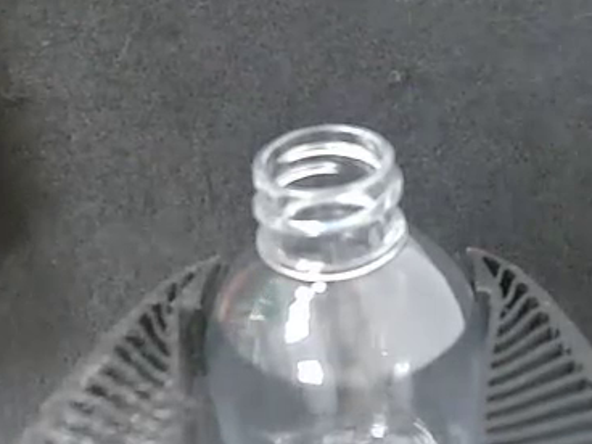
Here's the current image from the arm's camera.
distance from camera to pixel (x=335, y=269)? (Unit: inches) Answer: 4.5 inches
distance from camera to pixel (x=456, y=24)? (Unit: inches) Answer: 10.1 inches
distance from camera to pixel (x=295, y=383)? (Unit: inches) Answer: 4.5 inches
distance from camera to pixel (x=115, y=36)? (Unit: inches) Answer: 10.6 inches
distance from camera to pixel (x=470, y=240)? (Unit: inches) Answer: 9.0 inches
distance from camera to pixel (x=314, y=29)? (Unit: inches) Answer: 10.3 inches
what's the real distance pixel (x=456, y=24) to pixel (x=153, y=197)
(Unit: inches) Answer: 4.8 inches
